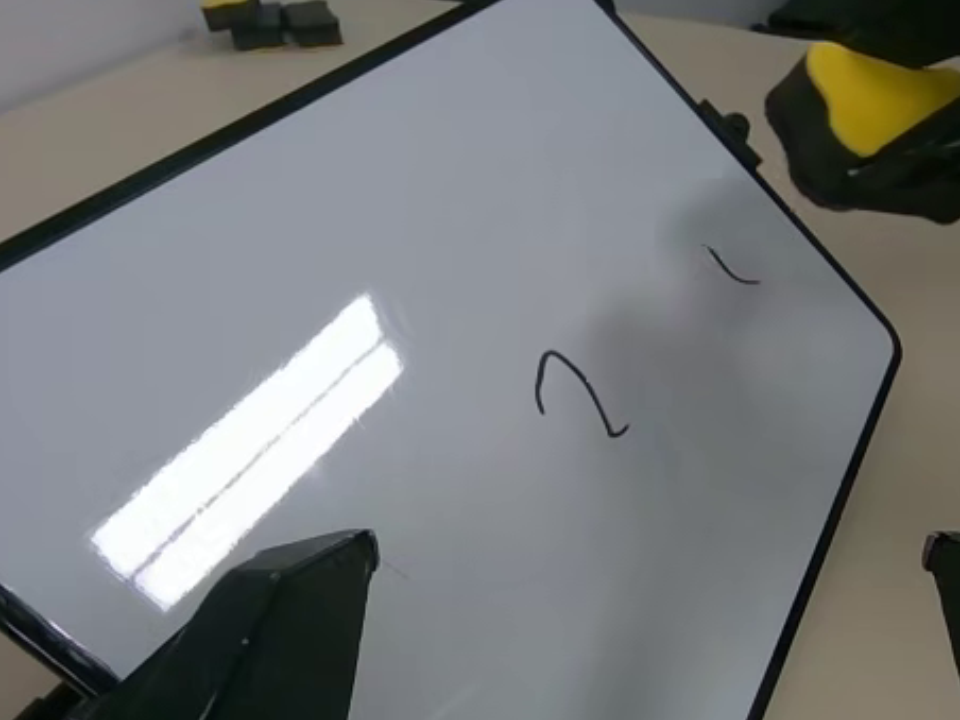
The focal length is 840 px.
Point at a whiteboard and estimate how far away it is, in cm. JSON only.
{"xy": [319, 334], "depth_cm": 17.1}
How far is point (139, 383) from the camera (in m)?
0.149
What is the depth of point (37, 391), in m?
0.139
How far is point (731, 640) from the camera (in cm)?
20.2
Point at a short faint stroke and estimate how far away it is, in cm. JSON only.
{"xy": [570, 366], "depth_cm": 20.4}
